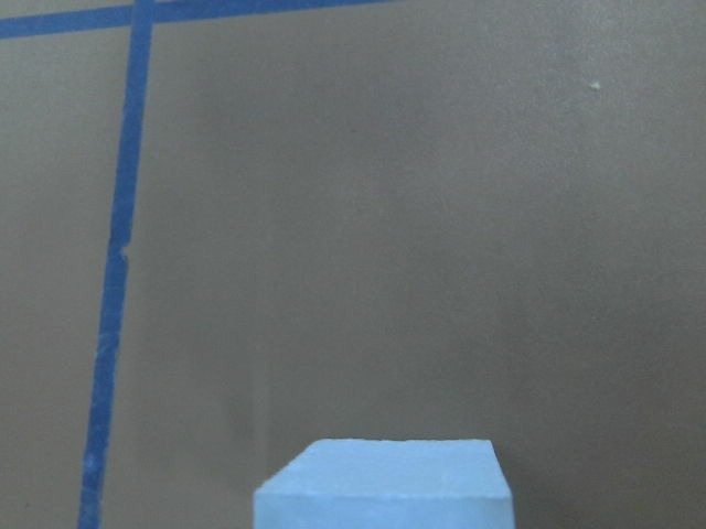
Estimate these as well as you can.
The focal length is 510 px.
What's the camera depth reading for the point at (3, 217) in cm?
22.0cm

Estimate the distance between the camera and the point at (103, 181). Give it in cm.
21.3cm

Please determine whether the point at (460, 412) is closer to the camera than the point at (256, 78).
Yep

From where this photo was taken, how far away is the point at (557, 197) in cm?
17.8cm

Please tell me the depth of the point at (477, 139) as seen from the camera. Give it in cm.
18.6cm

